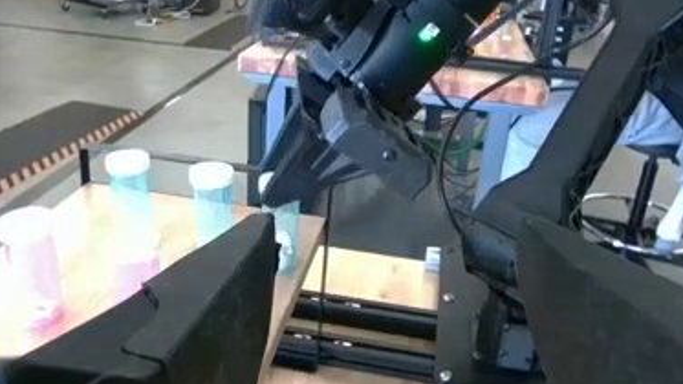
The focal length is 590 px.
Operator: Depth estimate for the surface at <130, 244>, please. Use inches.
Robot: 16.0 in
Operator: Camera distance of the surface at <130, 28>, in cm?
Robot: 479.5 cm
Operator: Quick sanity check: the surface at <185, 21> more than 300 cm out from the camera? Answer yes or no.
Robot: Yes
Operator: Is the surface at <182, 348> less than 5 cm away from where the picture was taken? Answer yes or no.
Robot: No
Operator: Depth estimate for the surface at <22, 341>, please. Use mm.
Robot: 317 mm
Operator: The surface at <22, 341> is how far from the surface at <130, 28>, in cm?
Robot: 495.1 cm
